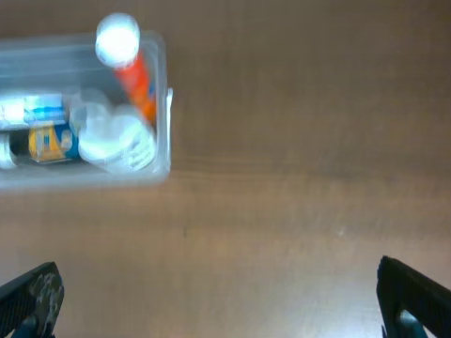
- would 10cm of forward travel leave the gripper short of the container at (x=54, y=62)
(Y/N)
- Y
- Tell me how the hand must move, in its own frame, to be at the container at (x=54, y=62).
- 16.0cm left, then 4.1cm up, then 25.7cm forward
